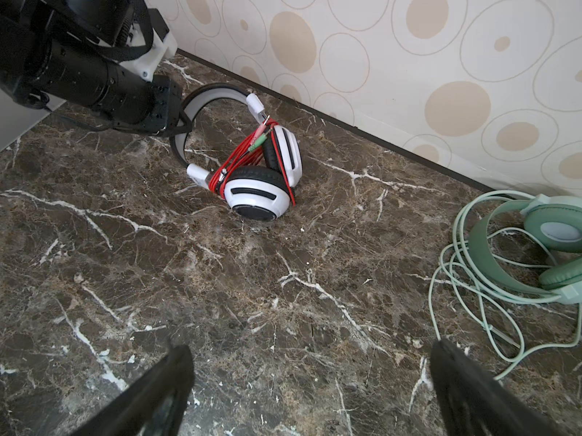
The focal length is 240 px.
Q: Tell me the distance between the camera and point 491,351.
A: 34.7 centimetres
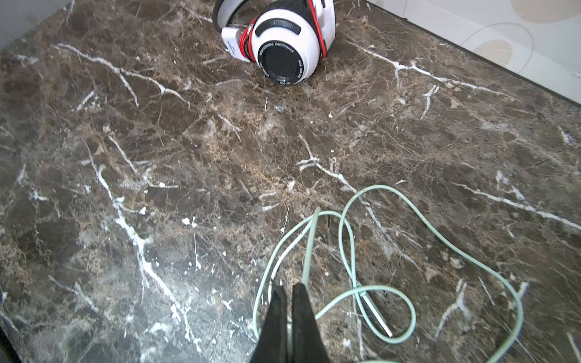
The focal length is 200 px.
Q: Tell me the distance between the camera and point 347,49.
A: 35.7 centimetres
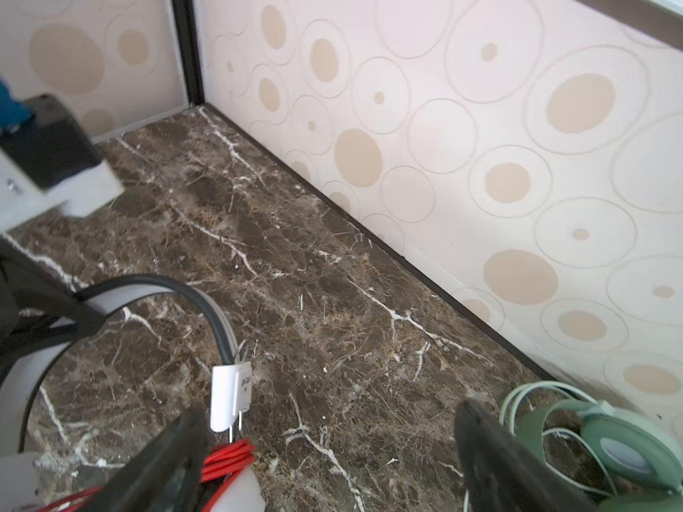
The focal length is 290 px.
Q: Tell me the distance between the camera and point 536,224.
A: 42.0 centimetres
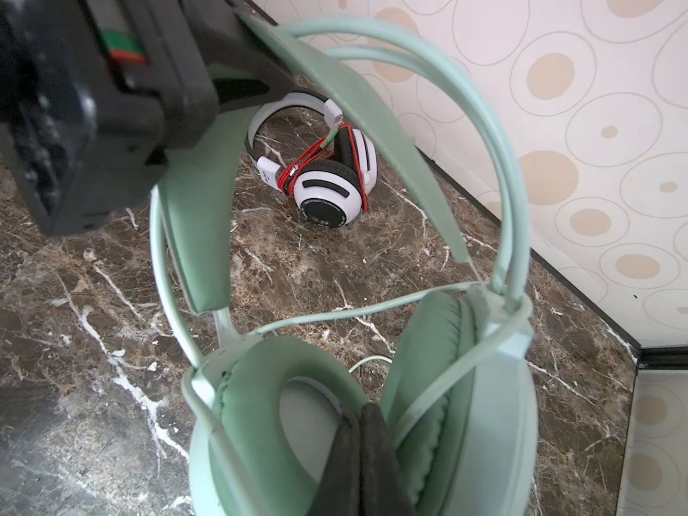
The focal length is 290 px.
Q: Tell me the distance between the camera and point 541,267.
A: 54.5 centimetres
